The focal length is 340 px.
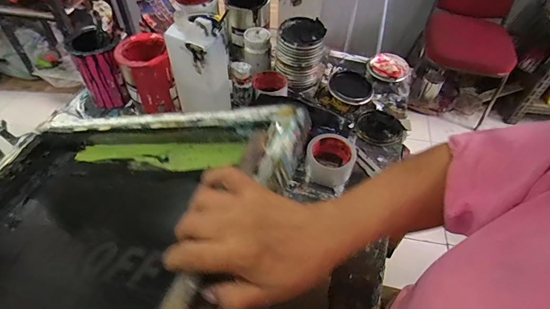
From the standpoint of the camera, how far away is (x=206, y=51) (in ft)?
1.909

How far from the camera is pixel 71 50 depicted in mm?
680

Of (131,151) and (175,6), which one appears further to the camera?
(175,6)

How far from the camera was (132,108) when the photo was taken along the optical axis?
29.57 inches

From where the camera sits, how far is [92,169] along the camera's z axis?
56.1cm

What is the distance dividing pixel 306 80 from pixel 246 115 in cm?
37.6

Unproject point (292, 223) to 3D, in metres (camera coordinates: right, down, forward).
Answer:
(0.015, 0.059, 0.290)

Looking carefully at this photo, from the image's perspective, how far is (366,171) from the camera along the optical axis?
26.60 inches

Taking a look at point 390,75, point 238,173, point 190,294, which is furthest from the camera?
point 390,75

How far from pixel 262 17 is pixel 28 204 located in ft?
2.029

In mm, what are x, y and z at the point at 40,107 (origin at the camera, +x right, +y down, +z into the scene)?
(-1481, -298, 2127)

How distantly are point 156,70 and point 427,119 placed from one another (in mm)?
1708

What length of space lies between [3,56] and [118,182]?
86.86 inches

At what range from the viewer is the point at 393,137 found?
2.411ft

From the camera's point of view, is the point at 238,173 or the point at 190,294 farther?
the point at 238,173

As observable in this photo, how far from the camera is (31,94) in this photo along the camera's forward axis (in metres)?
2.154

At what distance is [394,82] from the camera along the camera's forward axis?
2.793 ft

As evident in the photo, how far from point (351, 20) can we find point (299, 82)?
176.5 centimetres

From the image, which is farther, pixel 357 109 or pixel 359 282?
pixel 357 109

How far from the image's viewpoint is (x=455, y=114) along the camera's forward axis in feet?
6.483

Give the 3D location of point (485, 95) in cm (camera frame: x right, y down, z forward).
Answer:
(125.9, -35.1, 201.7)

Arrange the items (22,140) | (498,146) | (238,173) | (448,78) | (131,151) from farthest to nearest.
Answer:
1. (448,78)
2. (22,140)
3. (131,151)
4. (498,146)
5. (238,173)

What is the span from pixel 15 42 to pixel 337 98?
1.782m
